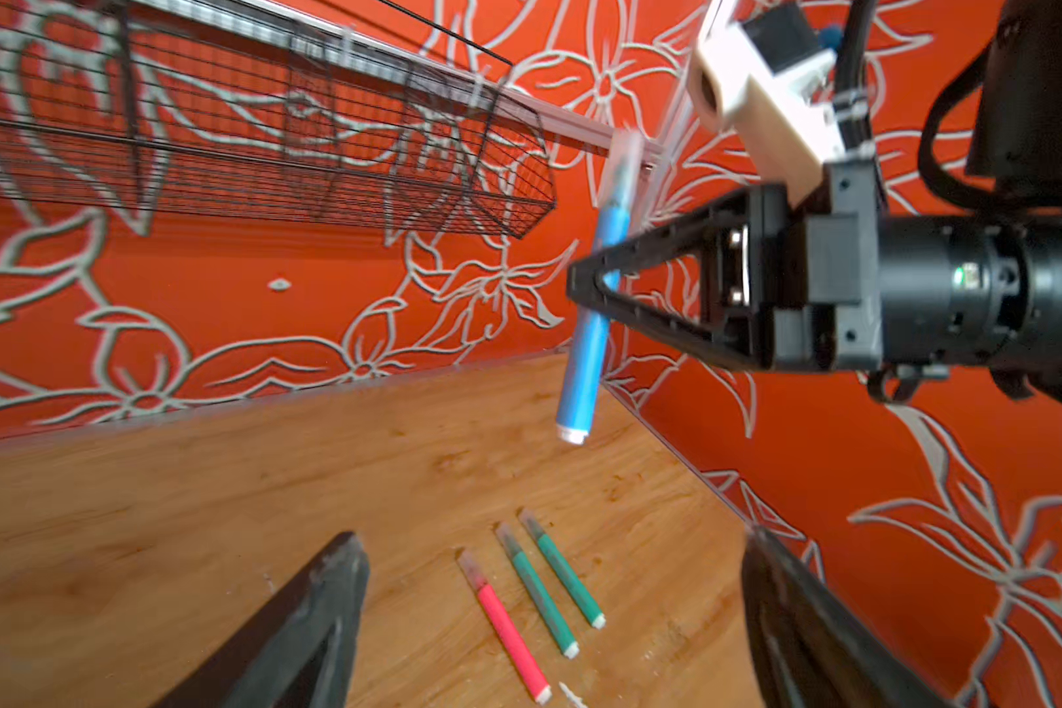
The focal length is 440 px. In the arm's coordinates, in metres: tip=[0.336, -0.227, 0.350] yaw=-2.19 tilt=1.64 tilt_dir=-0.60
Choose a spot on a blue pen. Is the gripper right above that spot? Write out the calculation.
Blue pen: pixel (586, 344)
Where the gripper would land: below the image
Offset right in the image ≈ 0.023 m
Offset up in the image ≈ 0.106 m
Image right, in the arm's axes = (cos(yaw), sin(yaw)) = (cos(-2.19), sin(-2.19)) = (-0.580, -0.814)
Image up, in the arm's axes = (-sin(yaw), cos(yaw)) = (0.814, -0.580)
Move = offset right × image right + offset up × image up = 0.023 × (-0.580, -0.814) + 0.106 × (0.814, -0.580) = (0.073, -0.080) m
Goal = tip + move = (0.336, -0.227) + (0.073, -0.080) = (0.409, -0.307) m
Distance to move = √(0.073² + (-0.080)²) = 0.108 m
Lined up (within 0.02 m)? 0.108 ≥ 0.02, so no
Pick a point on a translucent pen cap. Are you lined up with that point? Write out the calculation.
Translucent pen cap: pixel (624, 167)
Where the gripper would land: below the image
Offset right in the image ≈ 0.019 m
Offset up in the image ≈ 0.142 m
Image right, in the arm's axes = (cos(yaw), sin(yaw)) = (cos(-2.19), sin(-2.19)) = (-0.580, -0.814)
Image up, in the arm's axes = (-sin(yaw), cos(yaw)) = (0.814, -0.580)
Move = offset right × image right + offset up × image up = 0.019 × (-0.580, -0.814) + 0.142 × (0.814, -0.580) = (0.105, -0.098) m
Goal = tip + move = (0.336, -0.227) + (0.105, -0.098) = (0.441, -0.325) m
Distance to move = √(0.105² + (-0.098)²) = 0.144 m
Lined up (within 0.02 m)? 0.144 ≥ 0.02, so no
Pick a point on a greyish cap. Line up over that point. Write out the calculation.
Greyish cap: pixel (471, 566)
Where the gripper would land: below the image
Offset right in the image ≈ 0.034 m
Offset up in the image ≈ 0.247 m
Image right, in the arm's axes = (cos(yaw), sin(yaw)) = (cos(-2.19), sin(-2.19)) = (-0.580, -0.814)
Image up, in the arm's axes = (-sin(yaw), cos(yaw)) = (0.814, -0.580)
Move = offset right × image right + offset up × image up = 0.034 × (-0.580, -0.814) + 0.247 × (0.814, -0.580) = (0.181, -0.171) m
Goal = tip + move = (0.336, -0.227) + (0.181, -0.171) = (0.517, -0.398) m
Distance to move = √(0.181² + (-0.171)²) = 0.249 m
Lined up to begin with (within 0.02 m)? 0.249 ≥ 0.02, so no
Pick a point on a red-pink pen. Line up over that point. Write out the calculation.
Red-pink pen: pixel (511, 631)
Where the gripper would land: below the image
Offset right in the image ≈ 0.078 m
Offset up in the image ≈ 0.193 m
Image right, in the arm's axes = (cos(yaw), sin(yaw)) = (cos(-2.19), sin(-2.19)) = (-0.580, -0.814)
Image up, in the arm's axes = (-sin(yaw), cos(yaw)) = (0.814, -0.580)
Move = offset right × image right + offset up × image up = 0.078 × (-0.580, -0.814) + 0.193 × (0.814, -0.580) = (0.112, -0.175) m
Goal = tip + move = (0.336, -0.227) + (0.112, -0.175) = (0.448, -0.402) m
Distance to move = √(0.112² + (-0.175)²) = 0.208 m
Lined up to begin with (within 0.02 m)? 0.208 ≥ 0.02, so no
